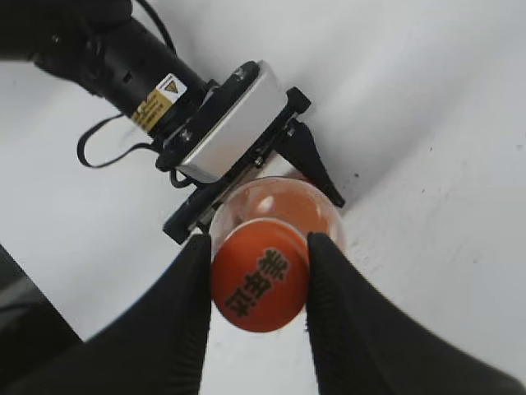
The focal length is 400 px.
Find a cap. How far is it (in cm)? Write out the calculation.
Pixel: (260, 276)
Opposite edges: (260, 217), (260, 332)
Span in the image = 332 − 217 = 115 px
Actual span ≈ 3.2 cm
Depth = focal length × actual span ÷ span in the image = 400 × 3.2 ÷ 115 = 11.1 cm
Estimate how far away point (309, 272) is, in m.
0.109
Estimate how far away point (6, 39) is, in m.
0.223
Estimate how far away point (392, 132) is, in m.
0.340
